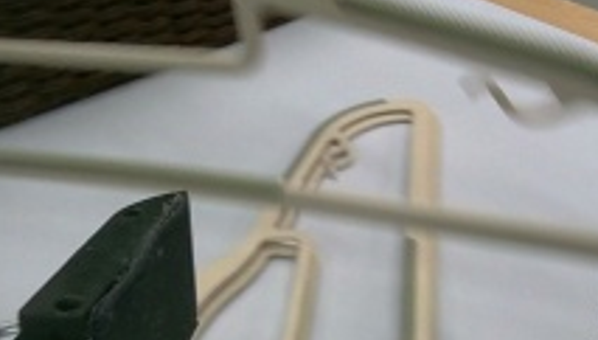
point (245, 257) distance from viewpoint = 12 in
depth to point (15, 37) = 16 in
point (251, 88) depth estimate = 17 in
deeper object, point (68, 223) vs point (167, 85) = Point (167, 85)
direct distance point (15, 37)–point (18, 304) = 7 in
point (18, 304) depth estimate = 12 in
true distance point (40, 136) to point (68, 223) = 4 in
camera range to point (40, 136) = 16 in
